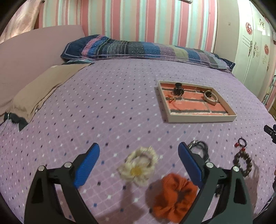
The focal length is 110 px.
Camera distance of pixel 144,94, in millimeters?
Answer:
441
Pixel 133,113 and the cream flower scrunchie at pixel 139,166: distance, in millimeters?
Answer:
192
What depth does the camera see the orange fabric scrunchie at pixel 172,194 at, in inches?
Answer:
4.9
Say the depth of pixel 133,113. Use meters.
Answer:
0.350
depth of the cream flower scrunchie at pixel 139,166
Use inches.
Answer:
7.5
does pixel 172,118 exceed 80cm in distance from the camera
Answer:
No
